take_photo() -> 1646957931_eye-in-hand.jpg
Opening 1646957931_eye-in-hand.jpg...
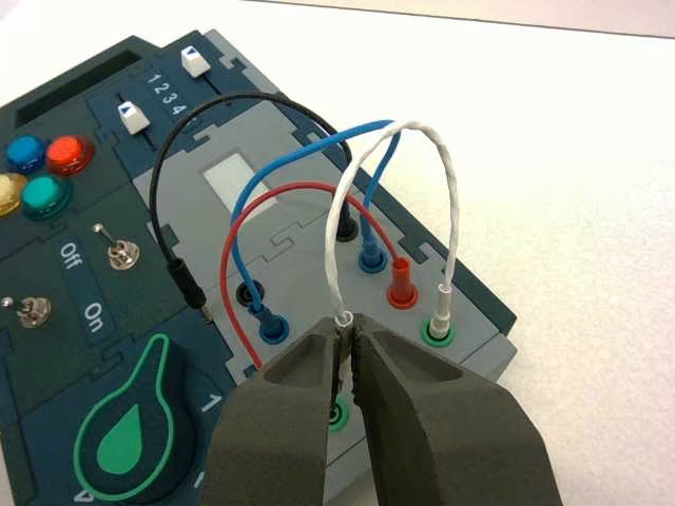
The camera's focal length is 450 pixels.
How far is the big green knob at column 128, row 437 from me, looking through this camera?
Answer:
That's 0.169 m.
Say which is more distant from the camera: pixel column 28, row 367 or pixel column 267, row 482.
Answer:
Pixel column 28, row 367, I'd say.
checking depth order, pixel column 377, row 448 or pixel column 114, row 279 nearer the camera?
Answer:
Going with pixel column 377, row 448.
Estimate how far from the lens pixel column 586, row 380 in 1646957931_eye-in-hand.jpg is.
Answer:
Approximately 0.259 m.
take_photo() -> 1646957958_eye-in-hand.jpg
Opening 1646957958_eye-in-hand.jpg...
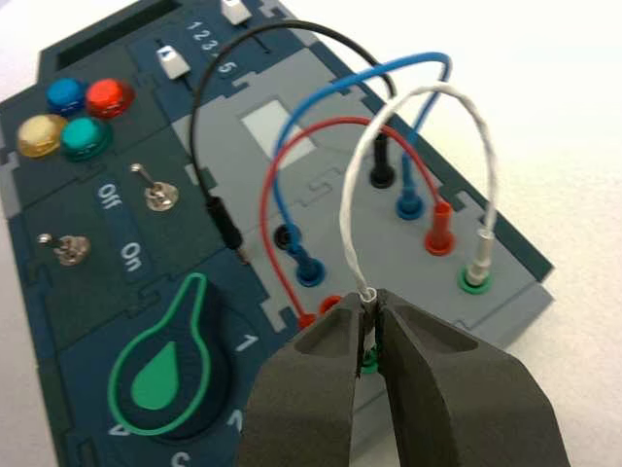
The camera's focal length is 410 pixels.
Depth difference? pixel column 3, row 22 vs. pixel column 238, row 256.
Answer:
Depth difference is 0.341 m.
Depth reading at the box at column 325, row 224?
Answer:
Estimated at 0.203 m.
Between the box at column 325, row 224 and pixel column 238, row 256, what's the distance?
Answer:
About 0.045 m.
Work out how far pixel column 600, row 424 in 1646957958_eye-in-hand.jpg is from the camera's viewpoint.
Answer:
It's roughly 0.209 m from the lens.
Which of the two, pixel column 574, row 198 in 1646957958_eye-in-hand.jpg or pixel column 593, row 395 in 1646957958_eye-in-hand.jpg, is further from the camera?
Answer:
Pixel column 574, row 198 in 1646957958_eye-in-hand.jpg is deeper.
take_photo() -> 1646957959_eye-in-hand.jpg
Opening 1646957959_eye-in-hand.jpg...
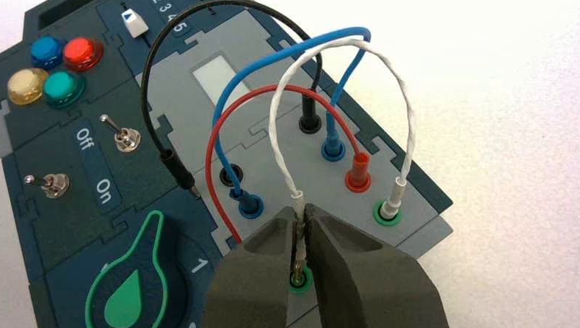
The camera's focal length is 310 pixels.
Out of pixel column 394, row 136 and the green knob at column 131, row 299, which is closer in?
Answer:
the green knob at column 131, row 299
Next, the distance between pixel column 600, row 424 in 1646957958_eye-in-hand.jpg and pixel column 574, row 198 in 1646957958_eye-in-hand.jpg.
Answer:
Looks like 0.142 m.
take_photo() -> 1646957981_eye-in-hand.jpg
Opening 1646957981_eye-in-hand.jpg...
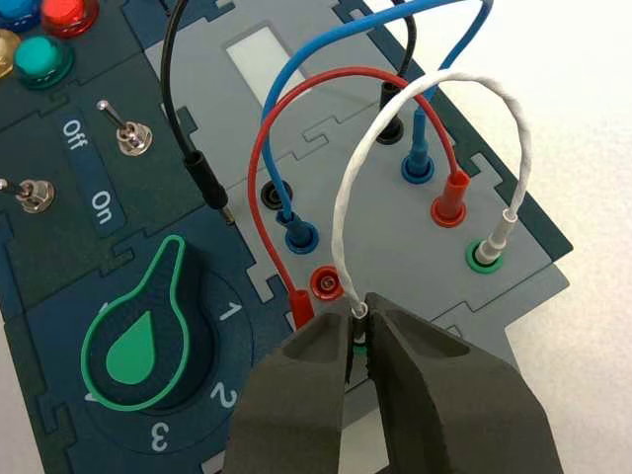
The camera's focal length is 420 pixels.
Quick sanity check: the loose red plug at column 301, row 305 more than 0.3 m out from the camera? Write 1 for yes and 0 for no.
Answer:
0
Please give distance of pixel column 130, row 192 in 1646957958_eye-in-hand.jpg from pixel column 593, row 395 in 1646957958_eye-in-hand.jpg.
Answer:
About 0.283 m, straight-line.
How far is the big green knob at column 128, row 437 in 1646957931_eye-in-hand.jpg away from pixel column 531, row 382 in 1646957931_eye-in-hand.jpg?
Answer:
That's roughly 0.214 m.
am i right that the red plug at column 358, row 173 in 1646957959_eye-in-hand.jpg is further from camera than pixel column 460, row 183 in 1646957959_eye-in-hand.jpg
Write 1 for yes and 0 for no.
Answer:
0
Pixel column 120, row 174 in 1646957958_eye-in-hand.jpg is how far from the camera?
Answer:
0.251 m or so.
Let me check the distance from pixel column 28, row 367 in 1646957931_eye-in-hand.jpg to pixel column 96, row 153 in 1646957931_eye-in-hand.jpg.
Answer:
0.141 m or so.
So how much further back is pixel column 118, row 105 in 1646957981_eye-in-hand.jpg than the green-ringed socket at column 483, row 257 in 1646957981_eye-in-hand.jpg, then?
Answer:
0.059 m, approximately.
